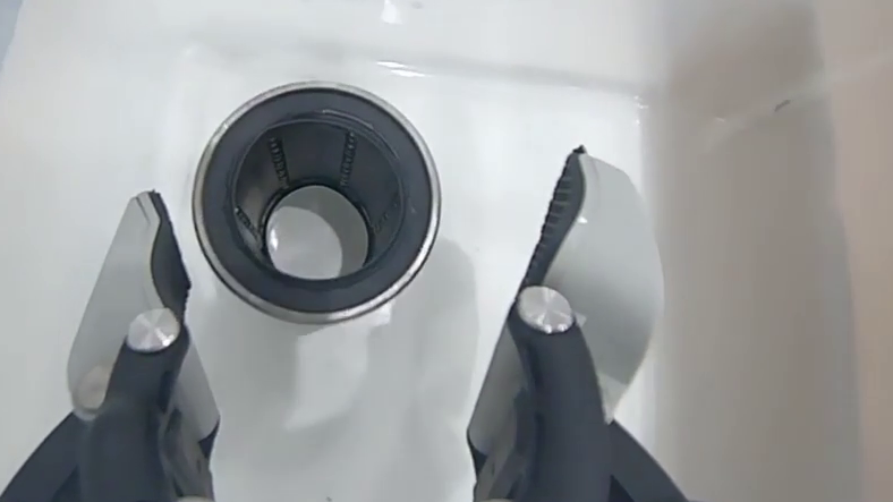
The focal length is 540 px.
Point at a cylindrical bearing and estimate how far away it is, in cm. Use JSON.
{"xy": [330, 156], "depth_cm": 13.8}
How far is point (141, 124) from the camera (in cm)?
18.3
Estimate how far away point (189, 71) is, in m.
0.189
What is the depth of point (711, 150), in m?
0.169
